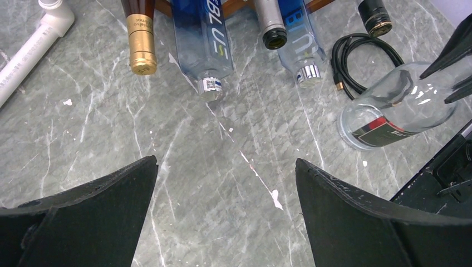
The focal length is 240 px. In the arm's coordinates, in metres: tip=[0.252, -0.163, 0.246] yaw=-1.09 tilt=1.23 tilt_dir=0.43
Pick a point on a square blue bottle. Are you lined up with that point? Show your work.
Square blue bottle: at (203, 39)
Where the gripper would land, going straight down: (208, 196)
Offset right in the image ≈ -0.021 m
Offset up in the image ≈ 0.197 m
Image right, in the arm's axes = (cos(yaw), sin(yaw)) = (cos(-1.09), sin(-1.09)) = (0.462, -0.887)
Image up, in the arm's axes = (-sin(yaw), cos(yaw)) = (0.887, 0.462)
Move = offset right · image right + offset up · image up = -0.021 · (0.462, -0.887) + 0.197 · (0.887, 0.462) = (0.165, 0.110) m
Goal = tip + move = (0.252, -0.163) + (0.165, 0.110) = (0.417, -0.053) m
Distance to move = √(0.165² + 0.110²) = 0.198 m
Lined up (within 0.02 m)? 0.198 ≥ 0.02, so no
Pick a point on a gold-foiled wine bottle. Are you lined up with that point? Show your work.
Gold-foiled wine bottle: at (142, 47)
Where the gripper would land, going straight down: (208, 196)
Offset right in the image ≈ -0.087 m
Offset up in the image ≈ 0.146 m
Image right, in the arm's axes = (cos(yaw), sin(yaw)) = (cos(-1.09), sin(-1.09)) = (0.462, -0.887)
Image up, in the arm's axes = (-sin(yaw), cos(yaw)) = (0.887, 0.462)
Move = offset right · image right + offset up · image up = -0.087 · (0.462, -0.887) + 0.146 · (0.887, 0.462) = (0.089, 0.145) m
Goal = tip + move = (0.252, -0.163) + (0.089, 0.145) = (0.341, -0.018) m
Distance to move = √(0.089² + 0.145²) = 0.170 m
Lined up (within 0.02 m)? 0.170 ≥ 0.02, so no
